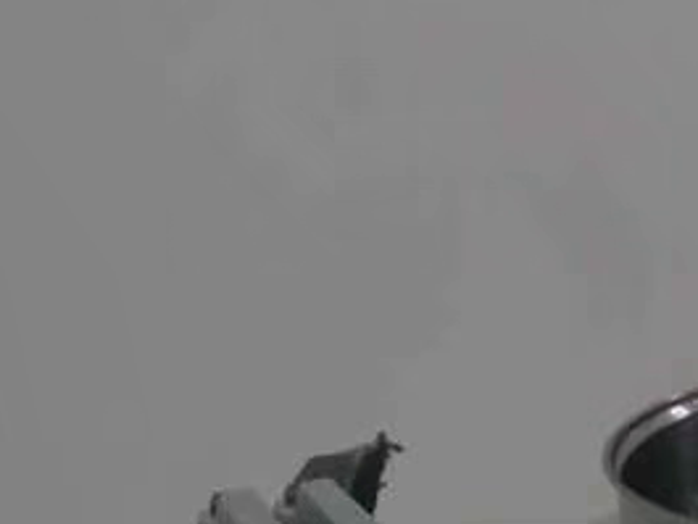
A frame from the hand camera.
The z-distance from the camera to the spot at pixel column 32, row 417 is 0.679 metres.
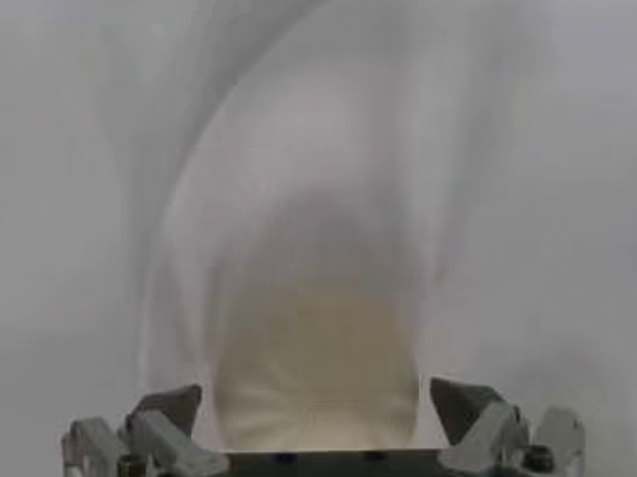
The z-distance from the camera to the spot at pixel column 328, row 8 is 0.236 metres.
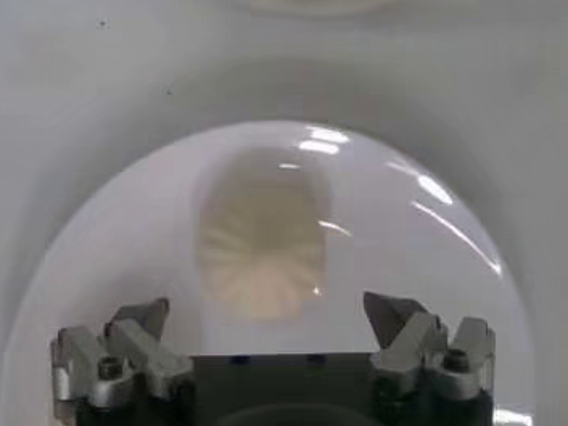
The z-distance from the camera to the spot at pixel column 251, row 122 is 0.313 metres.
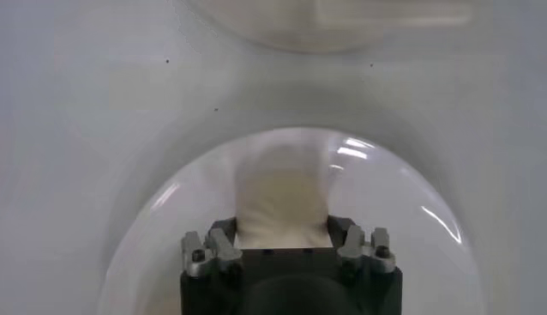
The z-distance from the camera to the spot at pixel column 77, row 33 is 0.249 metres.
